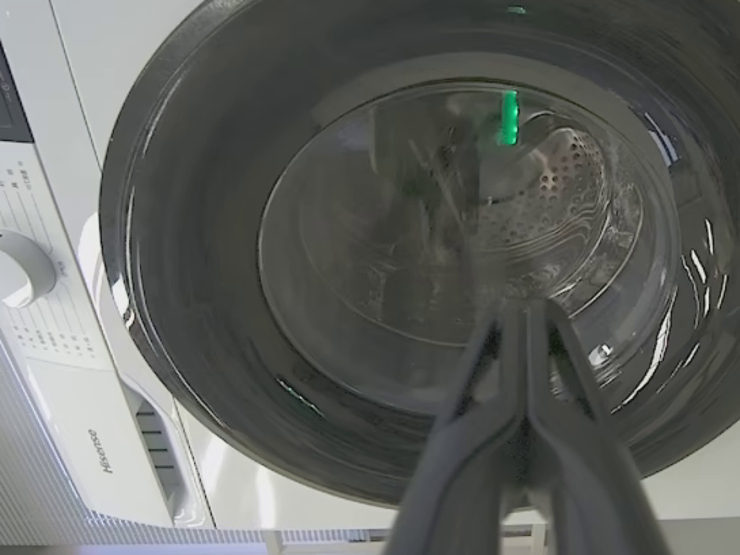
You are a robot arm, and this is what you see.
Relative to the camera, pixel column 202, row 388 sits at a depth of 51 centimetres.
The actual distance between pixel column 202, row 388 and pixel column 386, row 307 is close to 14 centimetres.
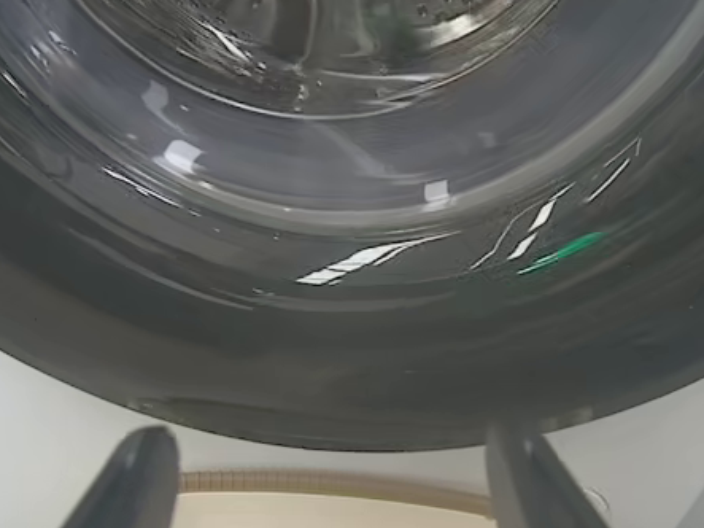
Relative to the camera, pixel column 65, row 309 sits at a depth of 34 centimetres.
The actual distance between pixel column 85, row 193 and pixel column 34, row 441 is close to 17 centimetres.
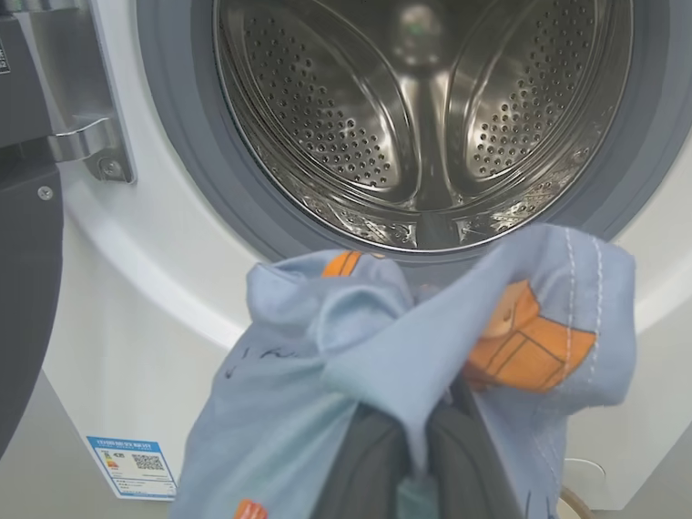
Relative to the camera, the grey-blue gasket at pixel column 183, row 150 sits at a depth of 29 centimetres.
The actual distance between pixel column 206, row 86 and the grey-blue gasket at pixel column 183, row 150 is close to 4 centimetres.
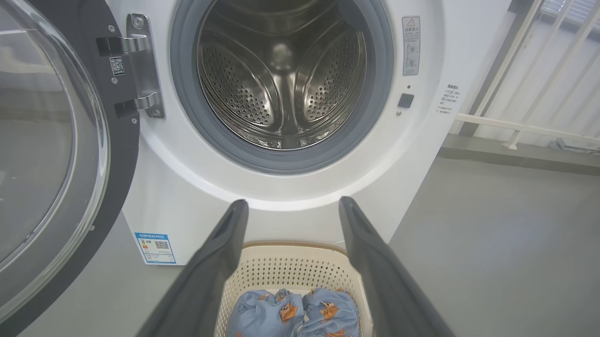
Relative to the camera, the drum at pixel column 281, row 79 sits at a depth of 60 centimetres.
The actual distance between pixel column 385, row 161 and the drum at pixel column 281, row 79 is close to 35 centimetres.
